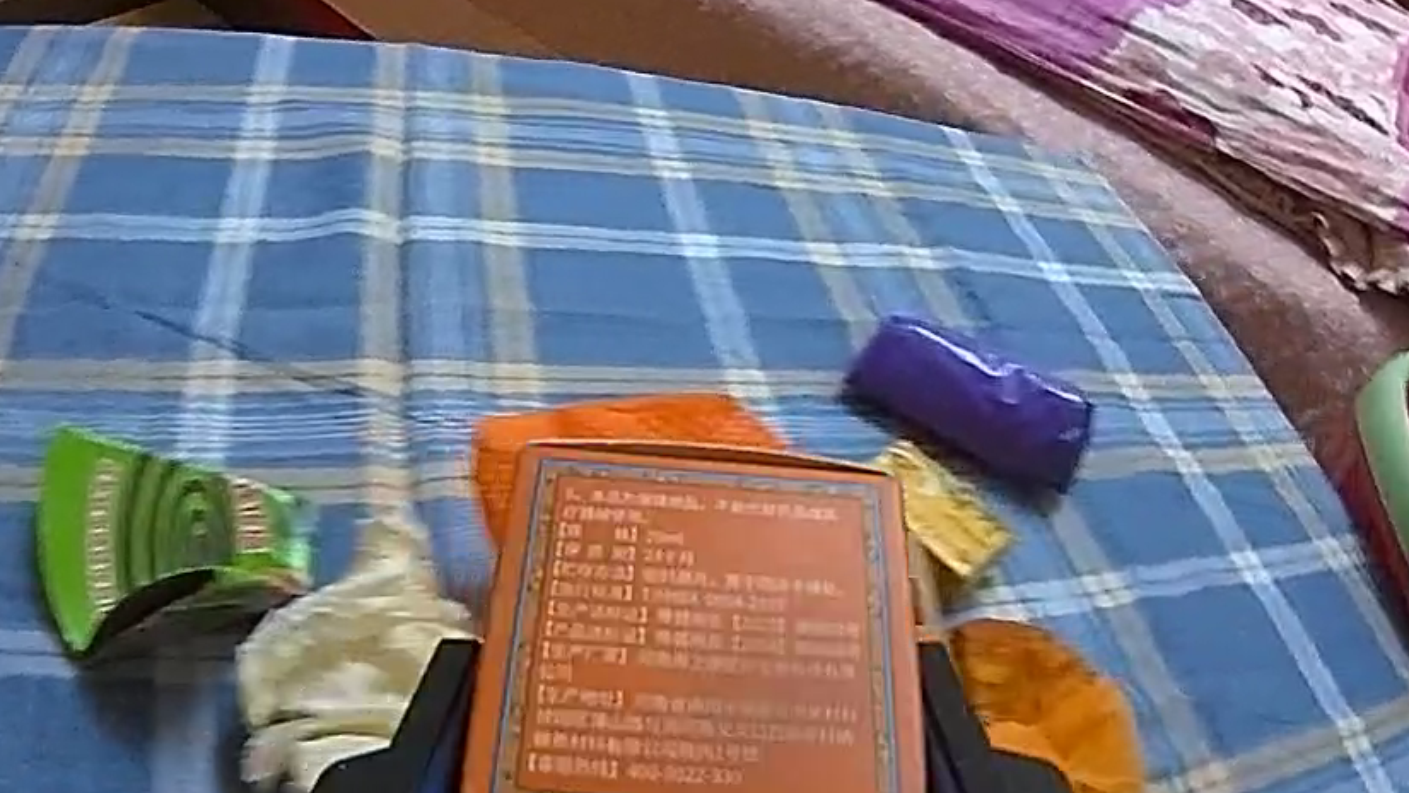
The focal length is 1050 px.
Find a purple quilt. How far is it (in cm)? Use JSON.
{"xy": [1310, 35], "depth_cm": 111.3}
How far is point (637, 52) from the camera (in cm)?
96.2
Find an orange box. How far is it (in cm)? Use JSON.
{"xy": [694, 759], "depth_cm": 9.4}
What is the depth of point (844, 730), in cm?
9.7
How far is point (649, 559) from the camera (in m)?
0.108
